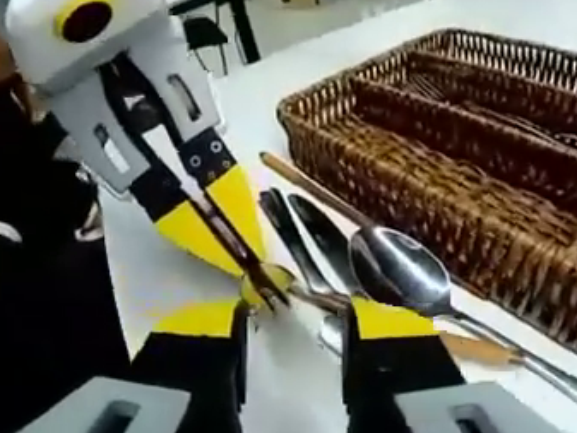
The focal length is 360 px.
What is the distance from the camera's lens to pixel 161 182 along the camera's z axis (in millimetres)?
160

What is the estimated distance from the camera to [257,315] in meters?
0.209

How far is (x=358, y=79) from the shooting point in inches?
12.21

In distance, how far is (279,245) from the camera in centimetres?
24.8

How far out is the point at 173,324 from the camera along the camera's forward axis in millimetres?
94

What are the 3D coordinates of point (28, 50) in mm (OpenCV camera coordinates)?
(-103, -58, 103)

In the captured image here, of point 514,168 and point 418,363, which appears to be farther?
point 514,168

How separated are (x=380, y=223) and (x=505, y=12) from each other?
59.2 cm

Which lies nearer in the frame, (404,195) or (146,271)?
(404,195)

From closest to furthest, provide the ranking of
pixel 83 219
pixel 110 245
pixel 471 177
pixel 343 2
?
pixel 471 177
pixel 110 245
pixel 83 219
pixel 343 2

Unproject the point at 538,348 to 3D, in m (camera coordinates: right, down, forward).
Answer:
(0.121, 0.073, 0.140)

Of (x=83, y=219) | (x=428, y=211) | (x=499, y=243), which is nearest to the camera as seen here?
(x=499, y=243)

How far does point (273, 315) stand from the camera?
20.7 cm

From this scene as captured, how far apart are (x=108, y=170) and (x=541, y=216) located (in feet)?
0.809

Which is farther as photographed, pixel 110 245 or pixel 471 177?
pixel 110 245

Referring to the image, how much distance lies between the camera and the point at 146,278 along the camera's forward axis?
0.836 ft

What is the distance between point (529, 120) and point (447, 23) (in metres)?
0.381

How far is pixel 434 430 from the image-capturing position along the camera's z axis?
0.054 meters

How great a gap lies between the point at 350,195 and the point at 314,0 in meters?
5.109

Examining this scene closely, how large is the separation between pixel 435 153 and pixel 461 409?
24.0 centimetres

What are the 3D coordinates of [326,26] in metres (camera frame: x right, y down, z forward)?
(0.435, -2.126, 3.663)

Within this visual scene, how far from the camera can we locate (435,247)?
0.193m

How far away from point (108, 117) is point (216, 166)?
58 millimetres
